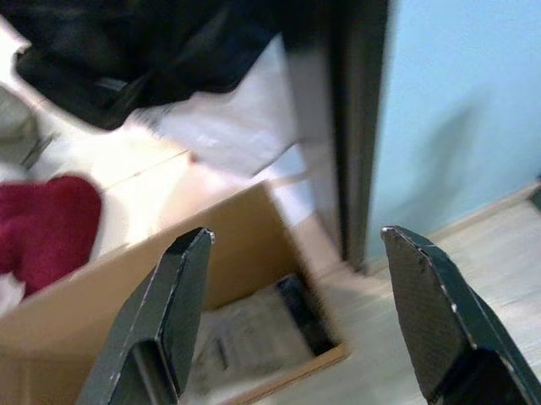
The 3D distance between point <511, 340> and point <120, 323> comes to 8 cm.
The 3D distance between point <489, 323> and point <57, 181> comes to 99 cm.
The 3D distance between point <174, 299> and point <440, 282> comes to 6 cm.
The z-distance from the camera to point <511, 340> is 7 cm.
The camera depth at point <439, 347> is 8 cm.
Comparing point <57, 181> with point <440, 282>, the object at greater depth is point <57, 181>.
From the viewpoint of this photo, point <120, 323> is 7 cm away.
Point <489, 323> lies at roughly 7 cm from the camera.
